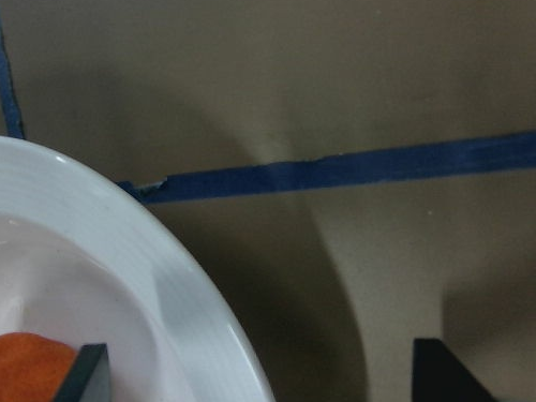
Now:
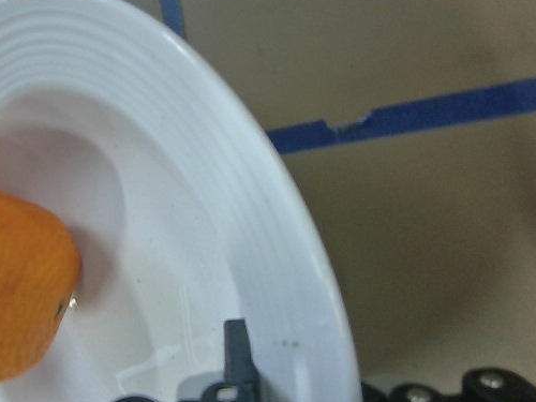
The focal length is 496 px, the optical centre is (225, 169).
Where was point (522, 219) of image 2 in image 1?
[285, 281]
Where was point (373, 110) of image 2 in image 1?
[168, 176]
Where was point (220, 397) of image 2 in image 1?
on the gripper
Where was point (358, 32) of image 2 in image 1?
[154, 105]
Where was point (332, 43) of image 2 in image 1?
[134, 112]
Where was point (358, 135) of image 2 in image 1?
[156, 198]
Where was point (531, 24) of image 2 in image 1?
[284, 113]
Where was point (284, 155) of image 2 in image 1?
hidden
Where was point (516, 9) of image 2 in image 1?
[273, 99]
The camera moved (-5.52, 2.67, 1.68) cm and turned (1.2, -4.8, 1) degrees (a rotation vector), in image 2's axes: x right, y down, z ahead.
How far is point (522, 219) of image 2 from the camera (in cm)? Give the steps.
In image 1: (285, 281)
Lens distortion: small
Without the rotation = (285, 281) rotated by (-1.2, 4.8, -1) degrees = (330, 292)
Disparity in x = 330 - 522 = -192 px
Pixels from centre = 330 - 225 = 105 px
Depth = (focal length * move right - pixels from centre * move ahead) / disparity = (496 * (-5.52) - 105 * 1.68) / (-192) = (-2737.92 - 176.4) / (-192) = -2914.32 / (-192) = 15.2 cm
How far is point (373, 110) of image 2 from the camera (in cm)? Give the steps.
In image 1: (168, 176)
Lens distortion: small
Without the rotation = (168, 176) rotated by (-1.2, 4.8, -1) degrees = (210, 187)
Disparity in x = 210 - 373 = -163 px
Pixels from centre = 210 - 225 = -15 px
Depth = (focal length * move right - pixels from centre * move ahead) / disparity = (496 * (-5.52) - (-15) * 1.68) / (-163) = (-2737.92 - (-25.2)) / (-163) = -2712.72 / (-163) = 16.6 cm
